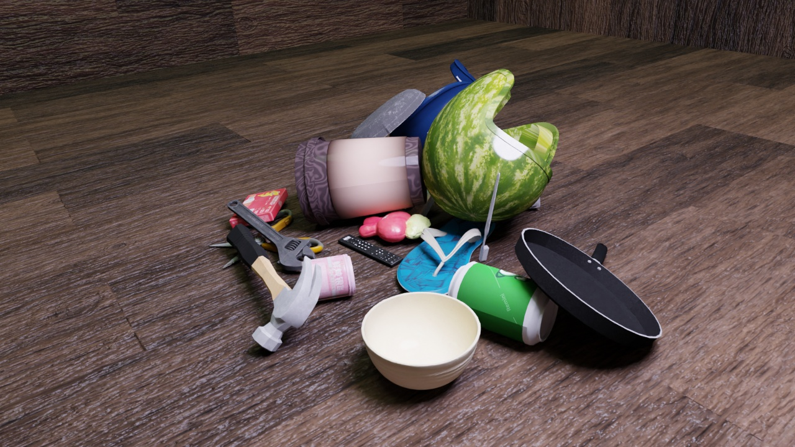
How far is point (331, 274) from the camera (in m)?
0.869
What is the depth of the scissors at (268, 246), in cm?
108.6
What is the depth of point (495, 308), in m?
0.765
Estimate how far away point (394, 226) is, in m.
1.046
